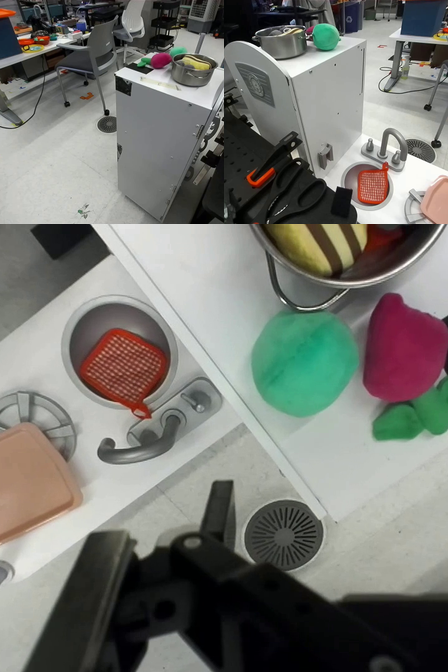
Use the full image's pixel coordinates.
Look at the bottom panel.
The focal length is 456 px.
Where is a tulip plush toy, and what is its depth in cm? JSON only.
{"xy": [405, 351], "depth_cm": 28.4}
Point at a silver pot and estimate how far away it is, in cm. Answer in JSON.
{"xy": [357, 285], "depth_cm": 25.9}
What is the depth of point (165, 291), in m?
0.297
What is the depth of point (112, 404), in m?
0.685
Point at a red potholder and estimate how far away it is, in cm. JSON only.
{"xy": [123, 367], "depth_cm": 69.7}
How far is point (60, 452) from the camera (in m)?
0.690
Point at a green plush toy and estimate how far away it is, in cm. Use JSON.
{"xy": [304, 365], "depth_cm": 26.4}
